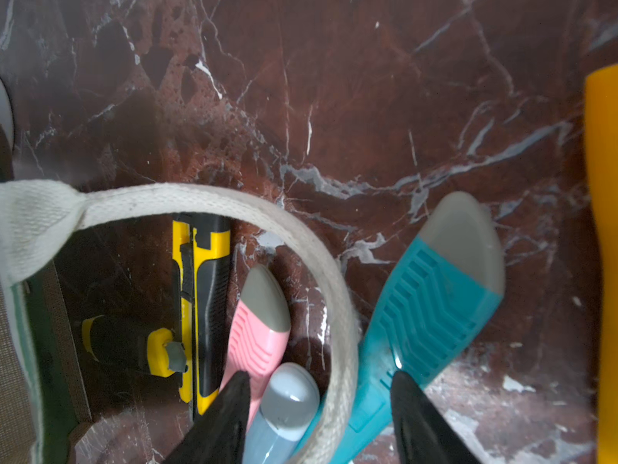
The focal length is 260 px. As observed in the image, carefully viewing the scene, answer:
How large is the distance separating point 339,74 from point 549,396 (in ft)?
0.461

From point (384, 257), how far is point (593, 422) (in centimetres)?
8.6

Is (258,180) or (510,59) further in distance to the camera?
(258,180)

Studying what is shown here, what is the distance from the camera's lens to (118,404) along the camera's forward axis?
25.7 centimetres

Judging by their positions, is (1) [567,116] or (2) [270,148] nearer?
(1) [567,116]

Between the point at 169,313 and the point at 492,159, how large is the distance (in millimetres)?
210

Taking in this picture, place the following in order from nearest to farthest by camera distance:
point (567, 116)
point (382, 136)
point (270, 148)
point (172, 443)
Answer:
point (567, 116) < point (382, 136) < point (270, 148) < point (172, 443)

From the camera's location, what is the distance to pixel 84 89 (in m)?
0.215

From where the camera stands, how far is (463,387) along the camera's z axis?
10.4 centimetres

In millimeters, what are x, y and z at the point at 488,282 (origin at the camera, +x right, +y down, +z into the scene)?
(58, 15, 82)

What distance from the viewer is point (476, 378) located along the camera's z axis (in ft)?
0.331

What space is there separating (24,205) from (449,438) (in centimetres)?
17.8

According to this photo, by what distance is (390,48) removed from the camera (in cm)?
10.1

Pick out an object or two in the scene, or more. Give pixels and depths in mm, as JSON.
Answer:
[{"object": "yellow-black knife", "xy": [205, 305], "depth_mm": 151}, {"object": "teal knife", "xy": [430, 305], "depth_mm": 93}, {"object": "pink knife", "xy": [256, 333], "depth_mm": 135}, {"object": "grey-blue knife", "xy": [289, 398], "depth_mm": 130}]

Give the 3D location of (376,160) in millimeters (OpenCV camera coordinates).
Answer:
(28, -28, 109)

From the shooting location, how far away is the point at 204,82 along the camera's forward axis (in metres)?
0.150

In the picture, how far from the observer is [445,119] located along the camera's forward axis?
3.73 inches

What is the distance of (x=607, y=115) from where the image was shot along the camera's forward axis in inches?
2.59
